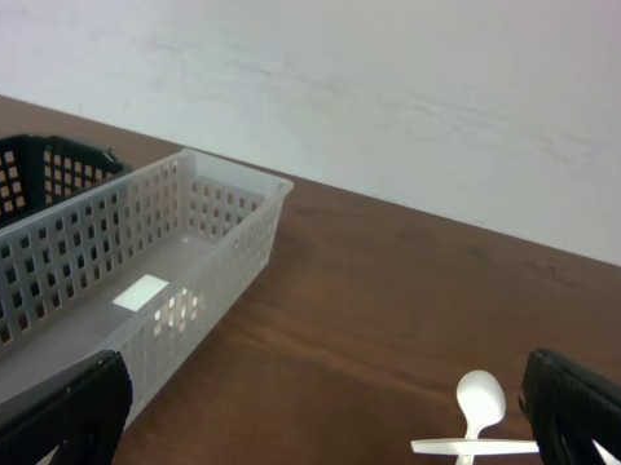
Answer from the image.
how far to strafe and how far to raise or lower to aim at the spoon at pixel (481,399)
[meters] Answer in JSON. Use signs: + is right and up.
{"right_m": 0.13, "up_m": -0.18}
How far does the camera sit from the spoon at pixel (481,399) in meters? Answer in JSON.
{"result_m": 0.32}
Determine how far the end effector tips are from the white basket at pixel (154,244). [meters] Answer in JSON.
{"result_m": 0.35}
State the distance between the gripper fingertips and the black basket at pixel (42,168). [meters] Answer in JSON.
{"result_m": 0.41}
